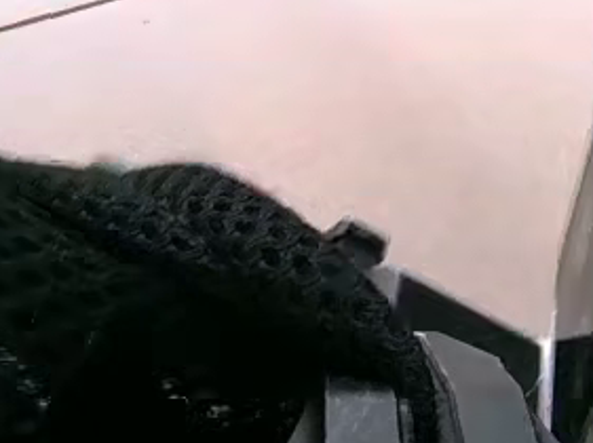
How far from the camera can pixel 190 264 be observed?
0.286 feet

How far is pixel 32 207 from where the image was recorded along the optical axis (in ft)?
0.319

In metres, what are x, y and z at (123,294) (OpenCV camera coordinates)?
(-0.018, 0.008, 0.090)

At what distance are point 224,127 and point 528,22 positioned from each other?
0.559ft

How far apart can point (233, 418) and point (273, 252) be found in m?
0.020

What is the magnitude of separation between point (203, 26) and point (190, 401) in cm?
21.6

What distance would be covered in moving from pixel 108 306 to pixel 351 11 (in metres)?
0.254

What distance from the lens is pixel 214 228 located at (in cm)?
9.1

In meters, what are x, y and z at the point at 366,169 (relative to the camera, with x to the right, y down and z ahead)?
(0.024, -0.017, 0.283)

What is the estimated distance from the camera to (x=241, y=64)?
0.285 m

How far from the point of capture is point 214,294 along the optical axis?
0.087 m

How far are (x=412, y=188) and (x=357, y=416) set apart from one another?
221 millimetres

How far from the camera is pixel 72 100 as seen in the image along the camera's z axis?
0.251 metres

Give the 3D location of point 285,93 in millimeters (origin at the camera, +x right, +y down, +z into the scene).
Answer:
(-3, -43, 286)

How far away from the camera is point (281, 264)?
85 mm

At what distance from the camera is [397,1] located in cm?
33.9

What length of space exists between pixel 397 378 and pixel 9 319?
4.1 centimetres

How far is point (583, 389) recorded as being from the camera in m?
0.089
